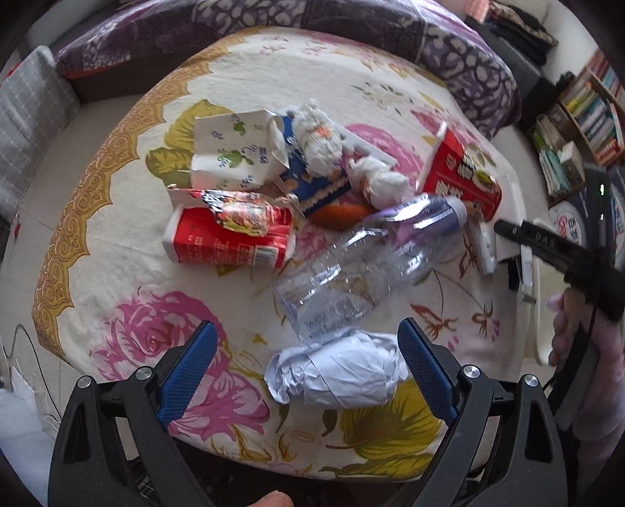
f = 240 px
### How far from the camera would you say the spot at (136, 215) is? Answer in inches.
It's about 7.5 in away.

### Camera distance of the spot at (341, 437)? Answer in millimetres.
The camera is 155 mm from the spot at (341, 437).

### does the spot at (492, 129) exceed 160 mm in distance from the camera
yes

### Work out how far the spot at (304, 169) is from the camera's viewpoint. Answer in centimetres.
It's about 20.1 cm away.

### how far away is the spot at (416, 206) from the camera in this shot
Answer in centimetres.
The camera is 16.3 cm from the spot at (416, 206).

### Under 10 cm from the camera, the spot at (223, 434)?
no

